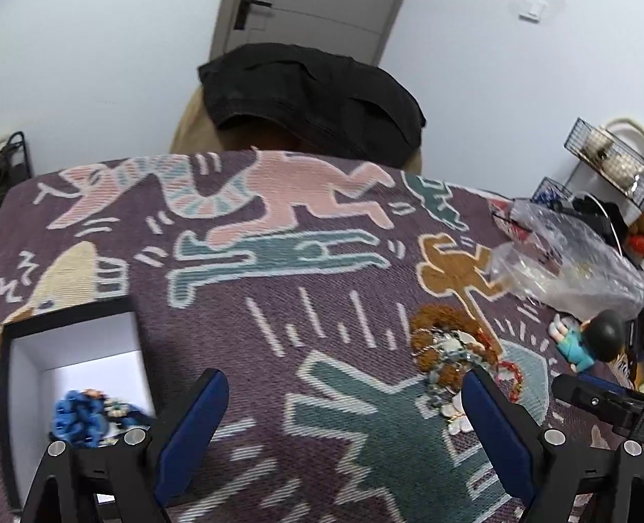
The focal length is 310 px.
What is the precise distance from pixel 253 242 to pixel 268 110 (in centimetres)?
31.5

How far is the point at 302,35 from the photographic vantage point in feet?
4.13

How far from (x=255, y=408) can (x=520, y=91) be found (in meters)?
1.14

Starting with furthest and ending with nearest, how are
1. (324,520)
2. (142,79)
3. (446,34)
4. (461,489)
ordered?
(142,79) → (446,34) → (461,489) → (324,520)

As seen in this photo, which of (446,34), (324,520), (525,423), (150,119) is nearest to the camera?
(525,423)

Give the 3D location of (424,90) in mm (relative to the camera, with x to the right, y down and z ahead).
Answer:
(442, -776, 1202)

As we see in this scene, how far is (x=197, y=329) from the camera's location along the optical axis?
0.730 feet

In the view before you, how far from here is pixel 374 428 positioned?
0.20 m

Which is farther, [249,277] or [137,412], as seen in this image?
[249,277]

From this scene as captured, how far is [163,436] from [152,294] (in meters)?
0.19

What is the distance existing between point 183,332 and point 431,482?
0.696 ft

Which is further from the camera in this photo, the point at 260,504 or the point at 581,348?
the point at 581,348

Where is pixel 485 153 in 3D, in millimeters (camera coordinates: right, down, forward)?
(574, -397, 964)

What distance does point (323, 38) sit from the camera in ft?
4.25

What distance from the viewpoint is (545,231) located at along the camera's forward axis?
38.2 centimetres

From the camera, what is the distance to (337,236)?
0.35m

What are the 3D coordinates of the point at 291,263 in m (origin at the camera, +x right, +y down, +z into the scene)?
(-0.029, 0.001, 0.301)

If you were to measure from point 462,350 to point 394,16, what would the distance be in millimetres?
1764

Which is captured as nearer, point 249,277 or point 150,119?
point 249,277

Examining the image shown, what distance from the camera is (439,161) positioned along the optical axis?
3.885 ft

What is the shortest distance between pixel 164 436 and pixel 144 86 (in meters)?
1.62

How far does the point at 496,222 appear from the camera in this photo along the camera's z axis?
504mm

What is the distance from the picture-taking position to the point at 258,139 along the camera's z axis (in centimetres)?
55.1
